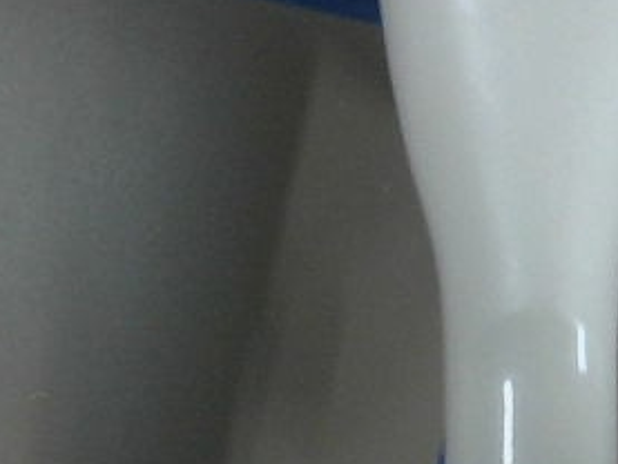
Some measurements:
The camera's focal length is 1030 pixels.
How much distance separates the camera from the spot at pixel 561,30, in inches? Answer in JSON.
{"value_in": 4.8}
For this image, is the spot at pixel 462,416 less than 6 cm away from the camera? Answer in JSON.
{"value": false}
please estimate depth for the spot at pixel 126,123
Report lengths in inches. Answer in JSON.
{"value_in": 7.5}
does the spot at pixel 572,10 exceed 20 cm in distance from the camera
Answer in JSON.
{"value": false}
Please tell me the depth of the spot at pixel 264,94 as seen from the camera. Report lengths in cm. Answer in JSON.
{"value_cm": 18.6}
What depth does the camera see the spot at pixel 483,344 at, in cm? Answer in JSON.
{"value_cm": 13.0}
